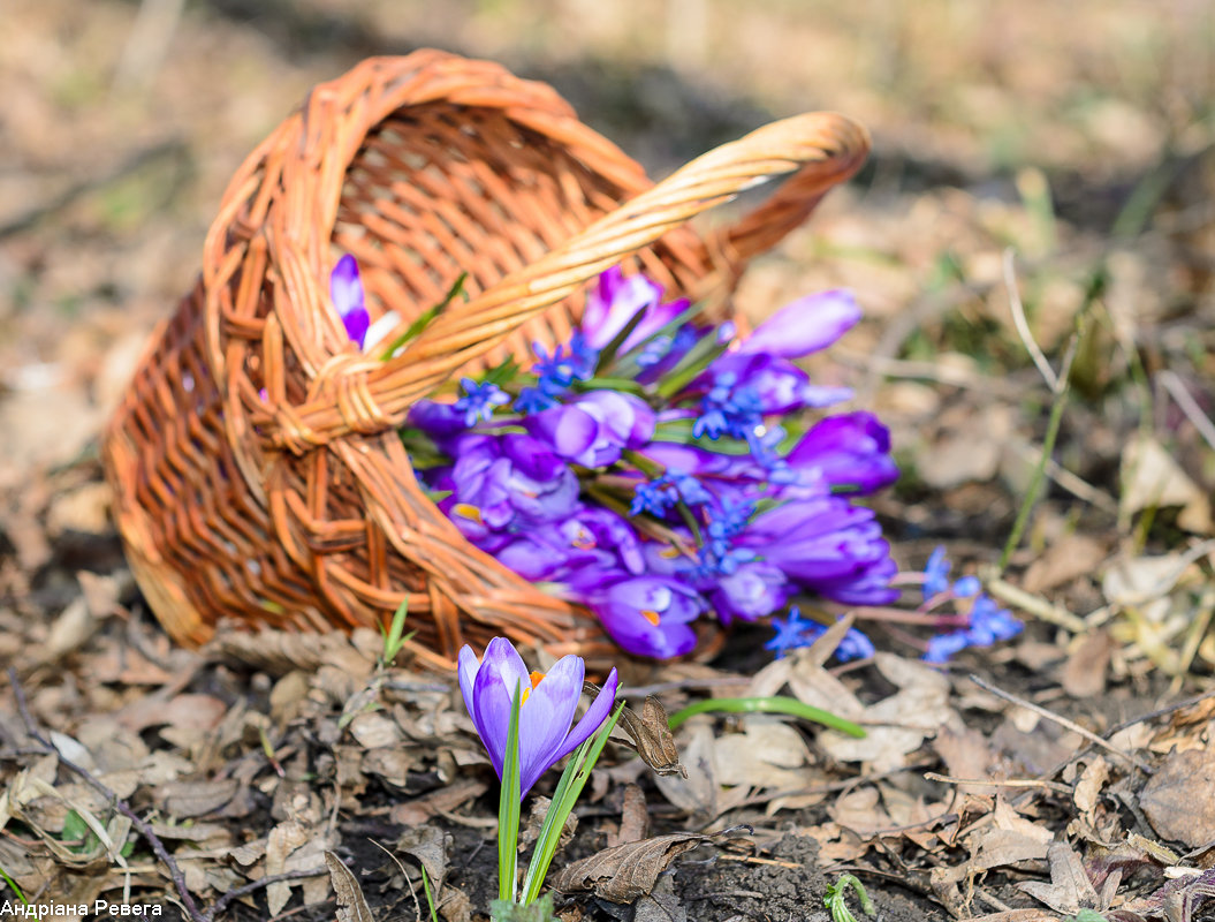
<question>Find the real distance, not the image one, between the bouquet of flowers near (661, 461) and the dry brown leaf near (628, 866).
A: 0.349 meters B: 0.125 meters C: 0.209 meters</question>
<answer>B</answer>
<question>Compute the norm of the vector from the purple crocus flower near (826, 549) to the basket handle near (578, 263).
A: 0.035 meters B: 0.064 meters C: 0.208 meters D: 0.115 meters</question>
<answer>D</answer>
<question>Check: the wicker basket near (317, 416) nearer than 0.74 meters to camera?
A: Yes B: No</question>
<answer>A</answer>
<question>How far away from the viewer does the purple crocus flower near (826, 549) sit?
A: 1.417 meters B: 0.438 meters C: 0.648 meters D: 0.958 meters</question>
<answer>B</answer>
<question>Estimate the true distance between the spot at pixel (584, 432) and the wicker basket near (317, 416).
A: 0.073 meters B: 0.145 meters</question>
<answer>A</answer>
<question>What's the camera's distance to the bouquet of flowers near (661, 461)?
A: 0.179 meters B: 0.282 meters C: 0.443 meters</question>
<answer>C</answer>
<question>For this image, determine the depth of the basket handle near (578, 263).
A: 0.140 meters B: 0.233 meters C: 0.390 meters D: 0.084 meters</question>
<answer>C</answer>
<question>Camera-to-dry brown leaf near (628, 866) range?
A: 0.366 meters B: 0.733 meters C: 1.468 meters</question>
<answer>A</answer>
